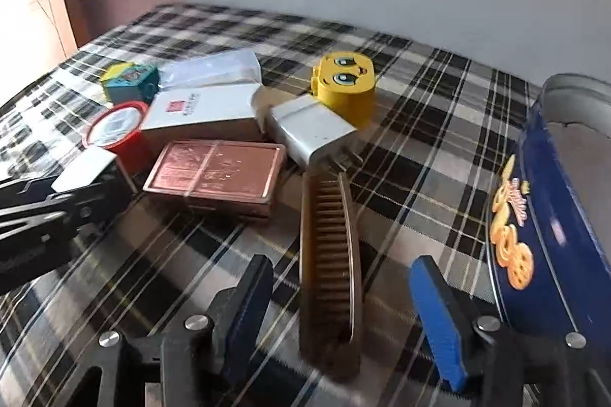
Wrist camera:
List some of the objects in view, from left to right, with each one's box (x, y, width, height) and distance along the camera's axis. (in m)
- red round container: [82, 101, 71, 74]; 0.165 m
- teal yellow cube: [104, 65, 55, 40]; 0.193 m
- white cardboard box: [140, 83, 125, 70]; 0.171 m
- pink rectangular box: [144, 140, 142, 78]; 0.151 m
- clear plastic case: [159, 48, 103, 42]; 0.219 m
- white power adapter: [267, 94, 95, 78]; 0.172 m
- brown comb: [299, 173, 63, 207]; 0.113 m
- yellow cartoon toy: [311, 51, 64, 78]; 0.193 m

